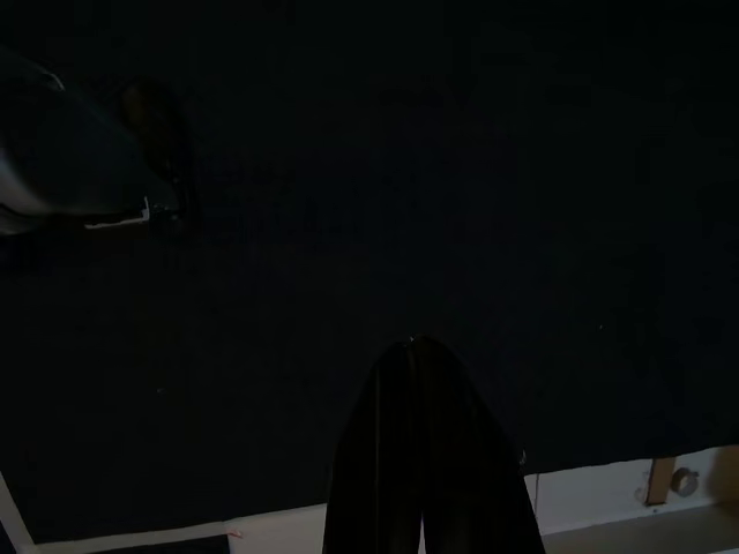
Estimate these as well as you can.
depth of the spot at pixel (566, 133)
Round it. 53 cm
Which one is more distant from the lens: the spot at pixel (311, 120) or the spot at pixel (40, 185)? the spot at pixel (311, 120)
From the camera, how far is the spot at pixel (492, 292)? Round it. 57 cm
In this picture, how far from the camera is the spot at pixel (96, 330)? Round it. 56 cm
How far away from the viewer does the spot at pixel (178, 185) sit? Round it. 53 cm
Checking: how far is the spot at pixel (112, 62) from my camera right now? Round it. 49 cm
